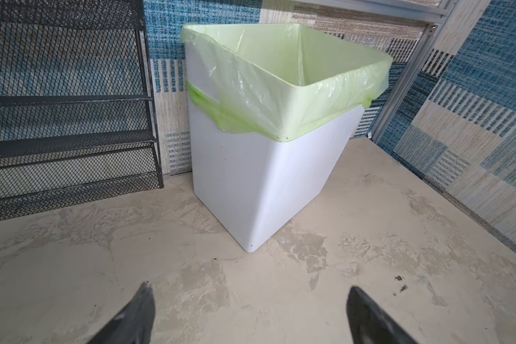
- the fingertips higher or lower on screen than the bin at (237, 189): lower
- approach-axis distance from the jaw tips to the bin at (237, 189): 25 cm
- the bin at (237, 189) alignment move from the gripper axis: left 2 cm and down 11 cm
